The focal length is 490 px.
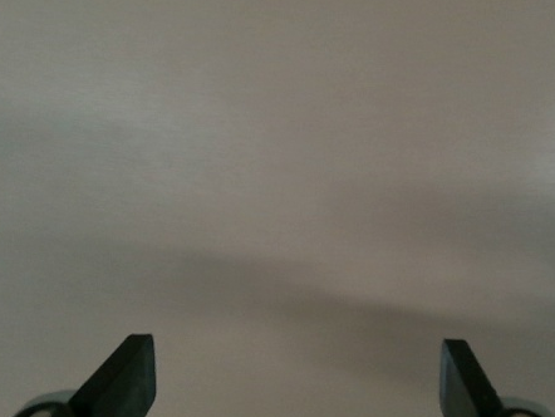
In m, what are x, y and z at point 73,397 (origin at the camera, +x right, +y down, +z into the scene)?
(-0.049, 0.046, 0.127)

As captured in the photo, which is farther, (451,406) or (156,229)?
(156,229)

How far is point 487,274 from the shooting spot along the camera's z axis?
25.1 cm

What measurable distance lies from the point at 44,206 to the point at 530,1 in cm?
28.8

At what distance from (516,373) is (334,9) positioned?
0.218 metres

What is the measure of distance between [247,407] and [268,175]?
12.8cm

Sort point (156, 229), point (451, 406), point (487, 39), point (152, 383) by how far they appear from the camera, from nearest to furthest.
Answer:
point (451, 406) < point (152, 383) < point (487, 39) < point (156, 229)

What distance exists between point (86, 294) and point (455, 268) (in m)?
0.203

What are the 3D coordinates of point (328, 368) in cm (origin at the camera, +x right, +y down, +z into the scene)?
(2.8, 8.6, 26.7)

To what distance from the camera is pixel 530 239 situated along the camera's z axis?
24.6 cm

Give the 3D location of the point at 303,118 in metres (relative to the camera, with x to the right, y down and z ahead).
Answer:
(0.014, -0.048, 0.260)

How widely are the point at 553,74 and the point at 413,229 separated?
0.361 feet

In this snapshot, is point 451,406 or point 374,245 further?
point 374,245

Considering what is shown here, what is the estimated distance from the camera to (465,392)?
121mm

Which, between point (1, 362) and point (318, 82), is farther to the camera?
point (1, 362)

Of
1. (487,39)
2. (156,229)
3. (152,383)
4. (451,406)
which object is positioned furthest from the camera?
(156,229)

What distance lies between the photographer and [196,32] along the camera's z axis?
0.266 metres

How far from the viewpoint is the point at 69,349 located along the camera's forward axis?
0.290m

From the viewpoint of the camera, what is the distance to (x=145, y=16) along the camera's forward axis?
0.270 meters

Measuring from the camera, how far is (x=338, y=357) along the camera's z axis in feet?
0.873

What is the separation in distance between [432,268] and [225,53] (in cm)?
16.1

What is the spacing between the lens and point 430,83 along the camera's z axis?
0.248 meters

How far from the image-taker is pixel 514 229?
24.7cm
